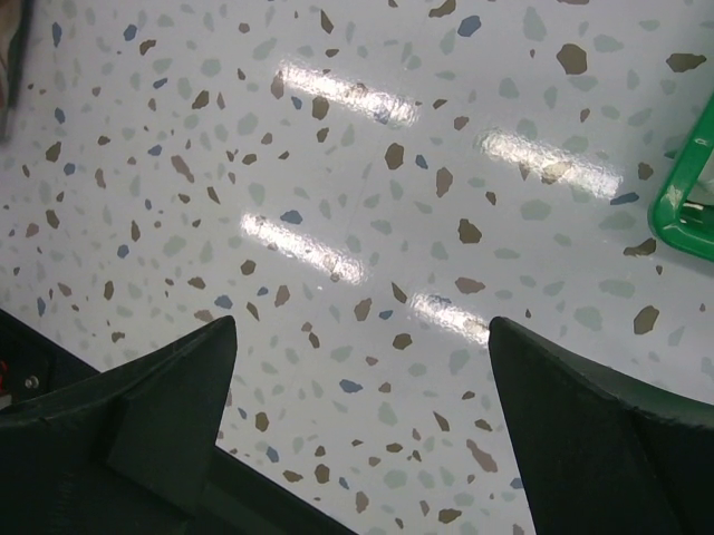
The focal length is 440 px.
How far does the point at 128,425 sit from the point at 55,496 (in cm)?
1.9

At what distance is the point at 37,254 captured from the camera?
0.459m

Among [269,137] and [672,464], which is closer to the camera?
[672,464]

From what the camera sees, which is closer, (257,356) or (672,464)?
(672,464)

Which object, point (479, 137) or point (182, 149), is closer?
point (479, 137)

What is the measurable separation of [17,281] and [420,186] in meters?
0.455

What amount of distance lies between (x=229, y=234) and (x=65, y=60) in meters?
0.239

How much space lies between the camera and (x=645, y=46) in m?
0.263

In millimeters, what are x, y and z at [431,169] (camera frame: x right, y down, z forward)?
(47, -75, 316)

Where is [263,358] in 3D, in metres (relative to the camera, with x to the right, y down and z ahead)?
(-0.089, 0.074, 0.385)

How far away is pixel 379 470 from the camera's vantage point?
364mm

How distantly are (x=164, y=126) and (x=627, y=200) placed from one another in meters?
0.370

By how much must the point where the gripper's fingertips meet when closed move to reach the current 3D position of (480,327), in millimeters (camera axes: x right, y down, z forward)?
(85, 21, 171)

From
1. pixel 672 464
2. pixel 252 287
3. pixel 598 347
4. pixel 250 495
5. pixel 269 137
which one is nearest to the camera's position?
pixel 672 464

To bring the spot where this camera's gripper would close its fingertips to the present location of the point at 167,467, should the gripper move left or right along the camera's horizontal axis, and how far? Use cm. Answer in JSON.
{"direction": "left", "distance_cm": 4.3}

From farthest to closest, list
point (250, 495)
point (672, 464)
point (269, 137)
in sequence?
1. point (250, 495)
2. point (269, 137)
3. point (672, 464)

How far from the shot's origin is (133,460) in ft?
0.274

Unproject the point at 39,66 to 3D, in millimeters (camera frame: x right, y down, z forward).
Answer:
(-316, -202, 421)

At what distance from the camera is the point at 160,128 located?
386 mm

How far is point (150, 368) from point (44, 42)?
47.7 cm

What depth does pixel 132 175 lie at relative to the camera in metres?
0.403

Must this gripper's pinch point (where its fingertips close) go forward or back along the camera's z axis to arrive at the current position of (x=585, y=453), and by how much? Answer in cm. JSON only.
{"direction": "back", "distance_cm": 6.5}

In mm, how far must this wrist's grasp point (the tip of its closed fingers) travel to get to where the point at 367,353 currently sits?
208

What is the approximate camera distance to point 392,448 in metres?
0.357

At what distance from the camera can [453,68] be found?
301 mm

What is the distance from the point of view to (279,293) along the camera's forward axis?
37.0 cm

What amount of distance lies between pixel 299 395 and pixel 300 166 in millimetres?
192
